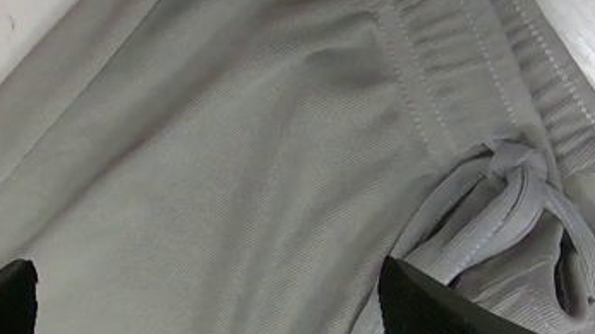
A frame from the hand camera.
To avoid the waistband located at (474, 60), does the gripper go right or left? left
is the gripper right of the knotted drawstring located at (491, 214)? no
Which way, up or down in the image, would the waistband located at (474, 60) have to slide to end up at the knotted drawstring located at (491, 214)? down
